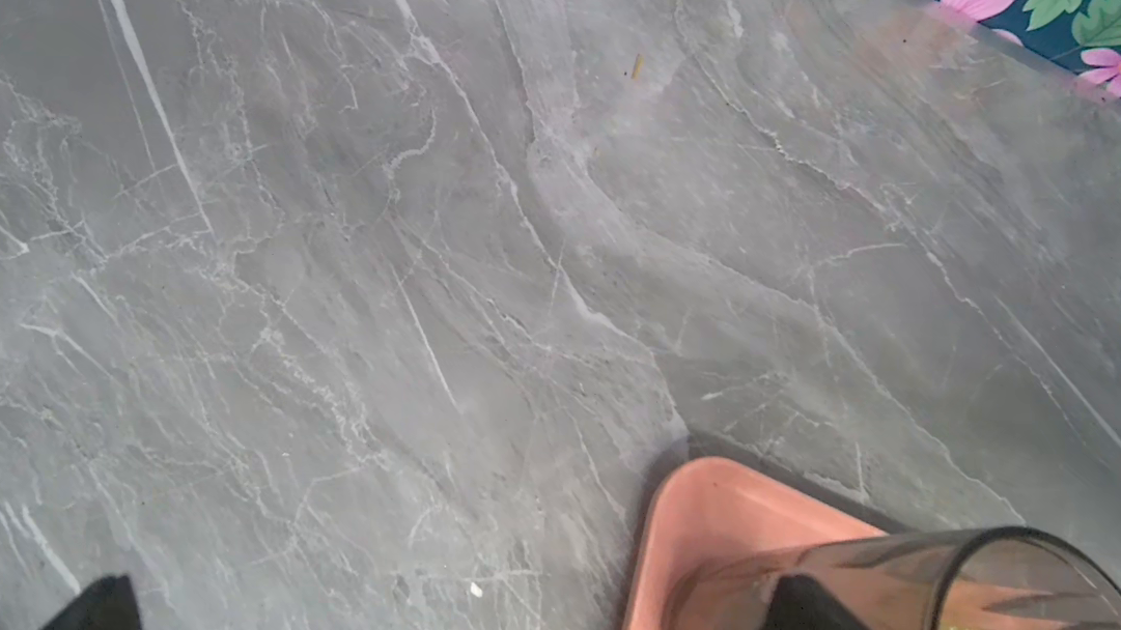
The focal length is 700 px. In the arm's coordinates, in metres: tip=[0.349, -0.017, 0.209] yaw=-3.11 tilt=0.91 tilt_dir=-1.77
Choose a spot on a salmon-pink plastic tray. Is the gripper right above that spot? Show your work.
Salmon-pink plastic tray: pixel (725, 513)
Where the gripper would land: (330, 564)
Error right in the image ~ 0.173 m
Error up in the image ~ 0.018 m
Image right, in the arm's axes = (cos(yaw), sin(yaw)) = (cos(-3.11), sin(-3.11)) = (-1.000, -0.032)
Image up, in the arm's axes = (-sin(yaw), cos(yaw)) = (0.032, -1.000)
Move = error right * image right + error up * image up = 0.173 * (-1.000, -0.032) + 0.018 * (0.032, -1.000) = (-0.172, -0.024) m
Goal = tip + move = (0.349, -0.017) + (-0.172, -0.024) = (0.177, -0.041) m
Distance to move = sqrt((-0.172)**2 + (-0.024)**2) = 0.174 m
Lined up (within 0.02 m)? 0.174 >= 0.02, so no
